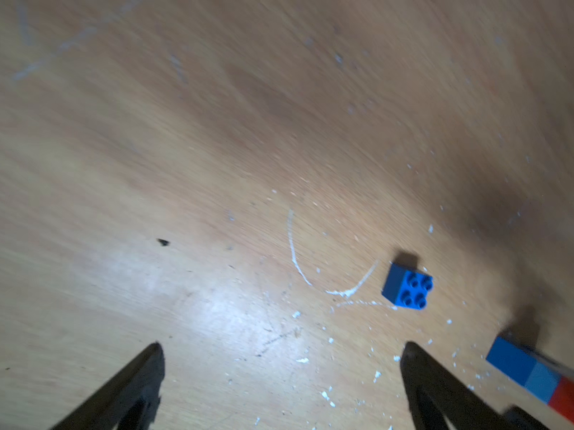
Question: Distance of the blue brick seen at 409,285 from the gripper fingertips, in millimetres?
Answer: 171mm

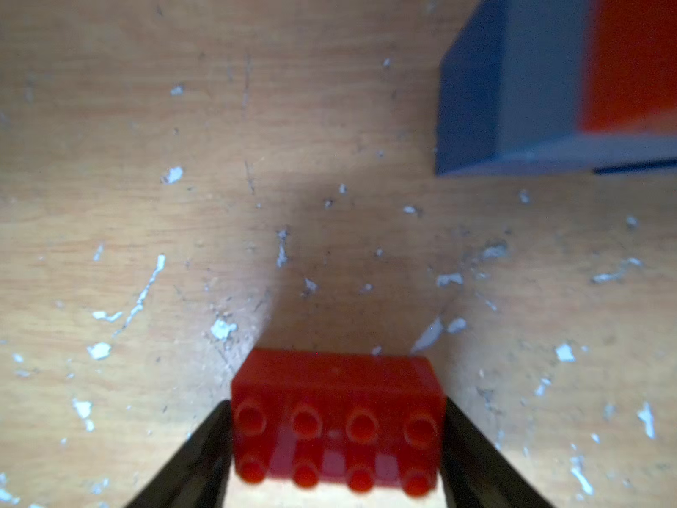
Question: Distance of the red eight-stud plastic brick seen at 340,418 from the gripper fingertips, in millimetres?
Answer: 20mm

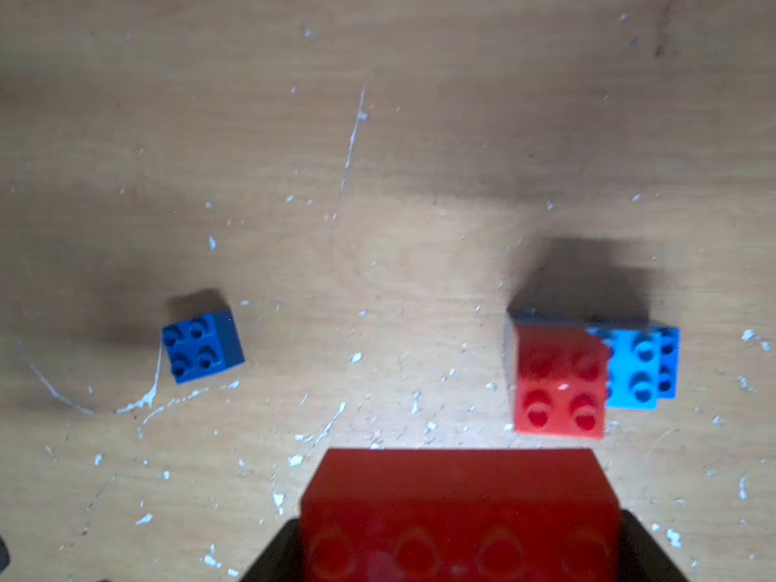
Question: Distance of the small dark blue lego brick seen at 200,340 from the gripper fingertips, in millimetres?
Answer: 201mm

